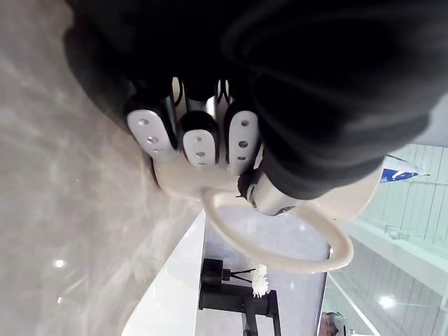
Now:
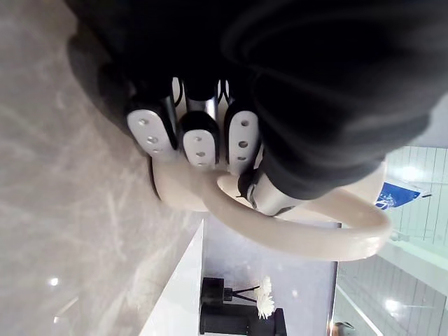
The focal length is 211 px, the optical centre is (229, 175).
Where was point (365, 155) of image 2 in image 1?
on the gripper
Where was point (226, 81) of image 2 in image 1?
on the gripper
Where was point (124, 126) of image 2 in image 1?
on the gripper
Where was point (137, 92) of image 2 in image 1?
on the gripper
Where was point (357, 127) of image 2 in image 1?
on the gripper
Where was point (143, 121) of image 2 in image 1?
on the gripper
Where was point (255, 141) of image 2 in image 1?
on the gripper
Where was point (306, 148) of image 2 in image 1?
on the gripper
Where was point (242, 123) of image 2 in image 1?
on the gripper
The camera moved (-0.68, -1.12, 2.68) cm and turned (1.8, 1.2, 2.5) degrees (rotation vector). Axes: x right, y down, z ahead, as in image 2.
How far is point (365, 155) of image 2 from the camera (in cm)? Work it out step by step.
In image 1: it moves with the camera, so can't triangulate
Estimated depth ≈ 6.3 cm
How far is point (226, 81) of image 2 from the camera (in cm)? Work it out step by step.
In image 1: it moves with the camera, so can't triangulate
Estimated depth ≈ 7.9 cm
